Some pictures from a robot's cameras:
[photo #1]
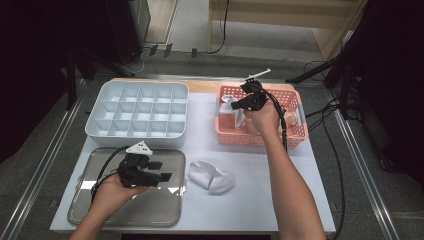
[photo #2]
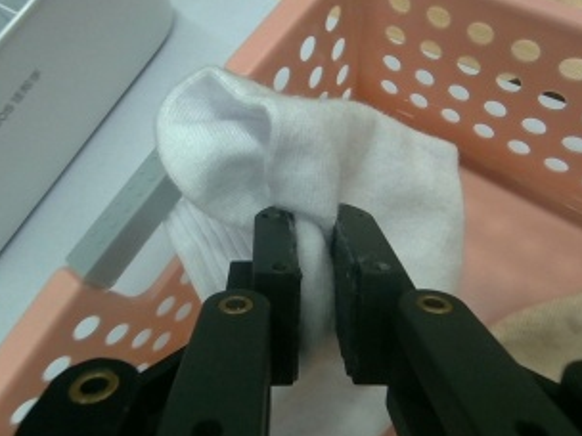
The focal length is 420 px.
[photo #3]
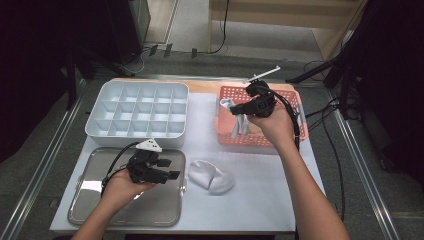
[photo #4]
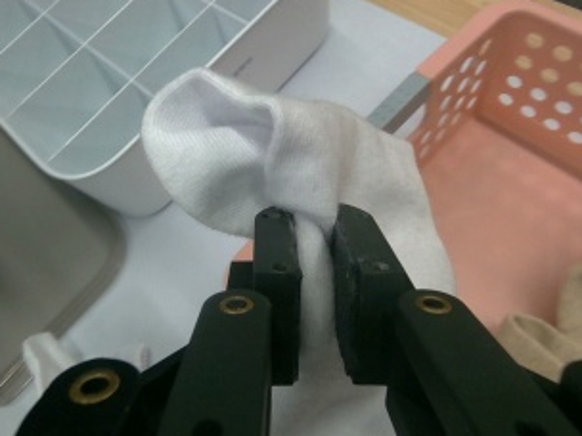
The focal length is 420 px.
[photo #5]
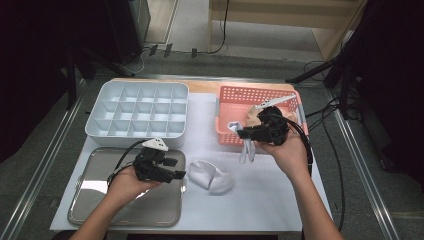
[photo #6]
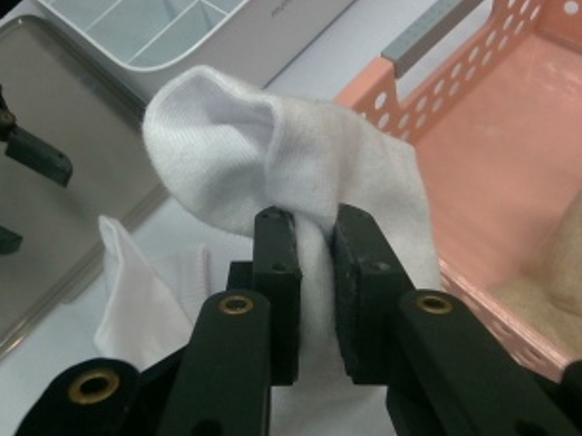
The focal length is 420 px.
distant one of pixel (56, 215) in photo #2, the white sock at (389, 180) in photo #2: pixel (56, 215) in photo #2
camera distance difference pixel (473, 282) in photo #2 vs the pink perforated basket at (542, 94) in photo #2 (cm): 3.4
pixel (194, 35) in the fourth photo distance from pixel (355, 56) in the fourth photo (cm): 12.2
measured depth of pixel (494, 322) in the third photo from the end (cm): 23.5
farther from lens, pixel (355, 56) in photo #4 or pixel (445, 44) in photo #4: pixel (355, 56) in photo #4
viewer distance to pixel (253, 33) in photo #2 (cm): 13.7
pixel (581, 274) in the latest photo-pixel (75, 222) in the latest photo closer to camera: pixel (581, 274) in the latest photo
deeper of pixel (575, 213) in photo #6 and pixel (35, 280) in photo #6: pixel (35, 280) in photo #6
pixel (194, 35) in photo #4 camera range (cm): 29.3
